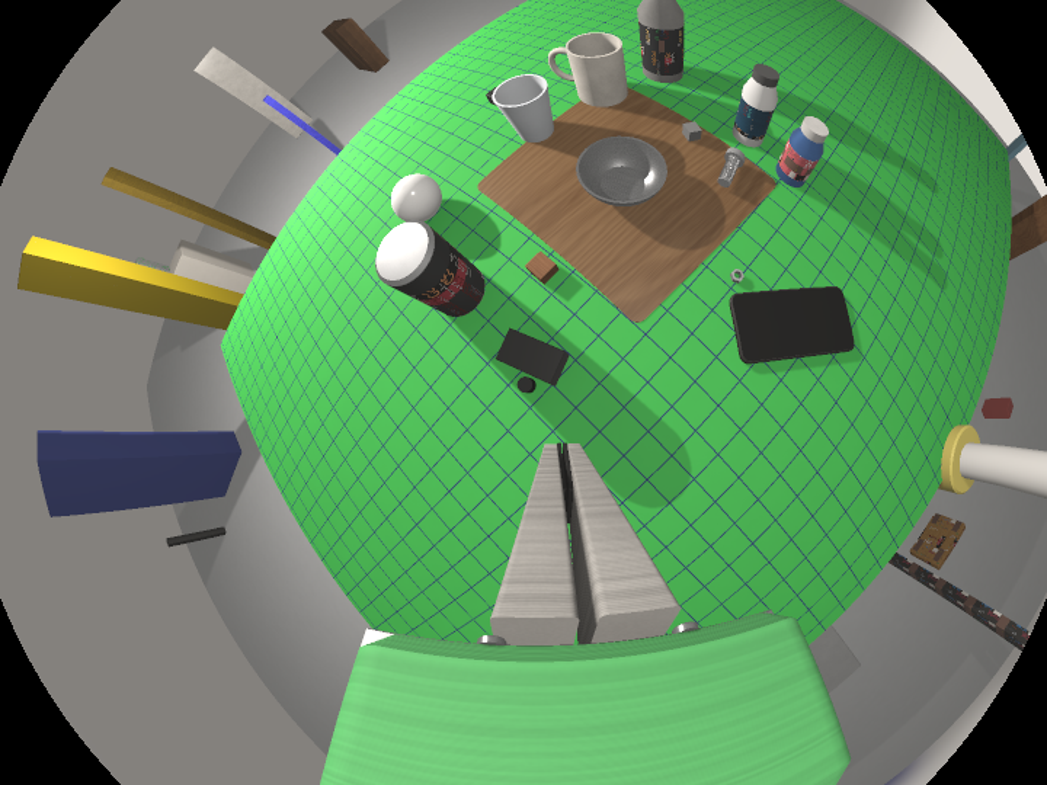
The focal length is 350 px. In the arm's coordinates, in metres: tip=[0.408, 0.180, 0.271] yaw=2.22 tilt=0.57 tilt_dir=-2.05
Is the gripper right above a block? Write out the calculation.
Block: at (532, 356)
Where the gripper would land: (602, 429)
Offset right in the picture ≈ -0.065 m
Offset up in the picture ≈ 0.071 m
Picture right, in the arm's axes = (cos(yaw), sin(yaw)) = (cos(2.22), sin(2.22)) = (-0.605, 0.797)
Picture up, in the arm's axes = (-sin(yaw), cos(yaw)) = (-0.797, -0.605)
Move = offset right × picture right + offset up × picture up = -0.065 × (-0.605, 0.797) + 0.071 × (-0.797, -0.605) = (-0.017, -0.095) m
New position = tip + move = (0.408, 0.180) + (-0.017, -0.095) = (0.391, 0.085) m
Length of the move = √((-0.017)² + (-0.095)²) = 0.097 m
Lined up (within 0.02 m)? 0.097 ≥ 0.02, so no
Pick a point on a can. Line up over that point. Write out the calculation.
Can: at (429, 269)
Where the gripper would land: (602, 429)
Offset right in the picture ≈ -0.134 m
Offset up in the picture ≈ 0.139 m
Picture right, in the arm's axes = (cos(yaw), sin(yaw)) = (cos(2.22), sin(2.22)) = (-0.605, 0.797)
Picture up, in the arm's axes = (-sin(yaw), cos(yaw)) = (-0.797, -0.605)
Move = offset right × picture right + offset up × picture up = -0.134 × (-0.605, 0.797) + 0.139 × (-0.797, -0.605) = (-0.030, -0.191) m
New position = tip + move = (0.408, 0.180) + (-0.030, -0.191) = (0.378, -0.011) m
Length of the move = √((-0.030)² + (-0.191)²) = 0.193 m
Already lined up (within 0.02 m)? 0.193 ≥ 0.02, so no
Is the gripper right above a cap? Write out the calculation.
Cap: at (527, 384)
Where the gripper would land: (602, 429)
Offset right in the picture ≈ -0.075 m
Offset up in the picture ≈ 0.045 m
Picture right, in the arm's axes = (cos(yaw), sin(yaw)) = (cos(2.22), sin(2.22)) = (-0.605, 0.797)
Picture up, in the arm's axes = (-sin(yaw), cos(yaw)) = (-0.797, -0.605)
Move = offset right × picture right + offset up × picture up = -0.075 × (-0.605, 0.797) + 0.045 × (-0.797, -0.605) = (0.010, -0.087) m
New position = tip + move = (0.408, 0.180) + (0.010, -0.087) = (0.418, 0.093) m
Length of the move = √(0.010² + (-0.087)²) = 0.088 m
Lined up (within 0.02 m)? 0.088 ≥ 0.02, so no
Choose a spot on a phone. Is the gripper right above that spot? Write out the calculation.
Phone: at (790, 323)
Where the gripper would land: (602, 429)
Offset right in the picture ≈ 0.204 m
Offset up in the picture ≈ 0.104 m
Picture right, in the arm's axes = (cos(yaw), sin(yaw)) = (cos(2.22), sin(2.22)) = (-0.605, 0.797)
Picture up, in the arm's axes = (-sin(yaw), cos(yaw)) = (-0.797, -0.605)
Move = offset right × picture right + offset up × picture up = 0.204 × (-0.605, 0.797) + 0.104 × (-0.797, -0.605) = (-0.206, 0.100) m
New position = tip + move = (0.408, 0.180) + (-0.206, 0.100) = (0.202, 0.280) m
Length of the move = √((-0.206)² + 0.100²) = 0.229 m
Lined up (within 0.02 m)? 0.229 ≥ 0.02, so no
